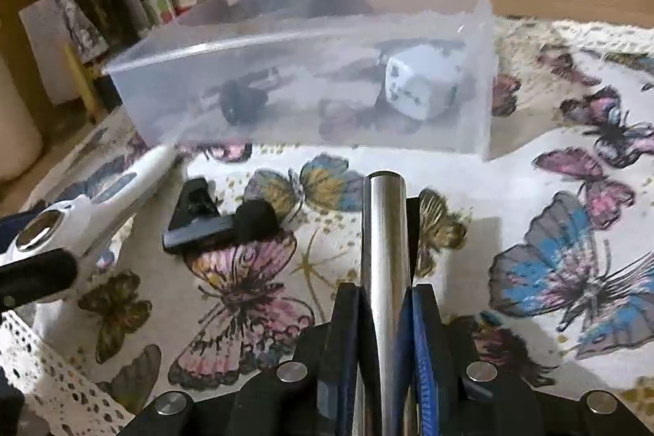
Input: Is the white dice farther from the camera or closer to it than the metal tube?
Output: farther
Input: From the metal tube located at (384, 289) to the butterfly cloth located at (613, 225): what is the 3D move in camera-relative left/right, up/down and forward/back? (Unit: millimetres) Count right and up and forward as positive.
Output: [104, 15, 43]
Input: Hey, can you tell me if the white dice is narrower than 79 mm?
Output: Yes.
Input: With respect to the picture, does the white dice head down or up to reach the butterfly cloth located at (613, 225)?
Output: down
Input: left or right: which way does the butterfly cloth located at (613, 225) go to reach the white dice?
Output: left
